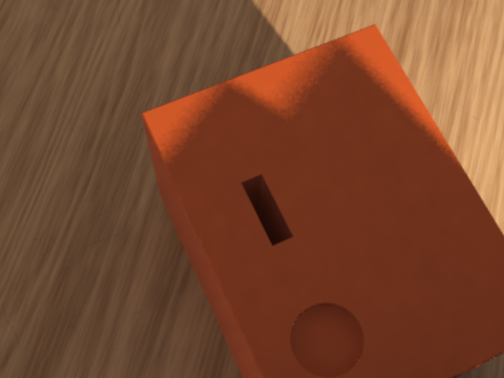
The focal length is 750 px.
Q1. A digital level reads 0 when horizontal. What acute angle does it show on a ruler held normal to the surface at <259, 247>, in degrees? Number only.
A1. 90

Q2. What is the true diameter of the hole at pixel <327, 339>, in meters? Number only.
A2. 0.021

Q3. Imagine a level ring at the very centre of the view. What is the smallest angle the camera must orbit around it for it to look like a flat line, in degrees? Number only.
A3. 68

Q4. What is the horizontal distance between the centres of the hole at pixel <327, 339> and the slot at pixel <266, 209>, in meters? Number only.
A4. 0.043

